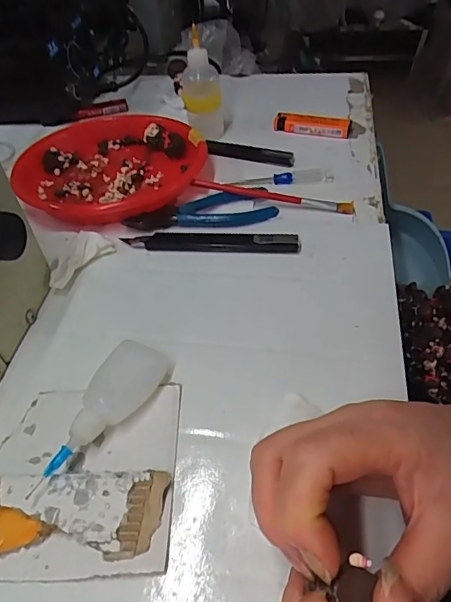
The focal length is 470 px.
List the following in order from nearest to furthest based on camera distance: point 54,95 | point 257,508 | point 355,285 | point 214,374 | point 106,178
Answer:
point 257,508 → point 214,374 → point 355,285 → point 106,178 → point 54,95

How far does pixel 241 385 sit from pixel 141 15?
22.12 inches

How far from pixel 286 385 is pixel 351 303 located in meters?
0.080

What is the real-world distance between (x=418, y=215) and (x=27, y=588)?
0.725 m

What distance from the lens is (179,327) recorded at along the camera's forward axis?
1.075 ft

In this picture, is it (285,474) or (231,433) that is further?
(231,433)

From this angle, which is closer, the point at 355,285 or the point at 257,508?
the point at 257,508

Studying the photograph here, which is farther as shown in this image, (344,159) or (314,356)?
(344,159)

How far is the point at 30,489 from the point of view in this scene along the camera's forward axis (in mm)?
247

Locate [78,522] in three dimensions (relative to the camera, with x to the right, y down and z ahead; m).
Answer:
(-0.074, 0.111, 0.237)

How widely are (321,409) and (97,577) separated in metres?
0.144

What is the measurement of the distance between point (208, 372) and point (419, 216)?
59.2cm

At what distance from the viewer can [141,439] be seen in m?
0.272

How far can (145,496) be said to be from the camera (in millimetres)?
245

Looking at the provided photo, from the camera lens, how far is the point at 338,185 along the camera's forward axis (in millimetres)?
431

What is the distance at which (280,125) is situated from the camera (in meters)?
0.499

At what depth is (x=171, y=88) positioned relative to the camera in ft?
1.883

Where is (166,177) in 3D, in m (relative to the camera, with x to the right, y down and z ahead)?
(-0.055, -0.116, 0.441)

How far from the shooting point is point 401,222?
76.9 cm

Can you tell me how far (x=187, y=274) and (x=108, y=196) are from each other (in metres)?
0.121

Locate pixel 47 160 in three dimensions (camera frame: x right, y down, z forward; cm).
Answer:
(-17.3, -13.7, 45.9)

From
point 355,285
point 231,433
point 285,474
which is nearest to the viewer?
point 285,474

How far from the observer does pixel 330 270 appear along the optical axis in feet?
1.155
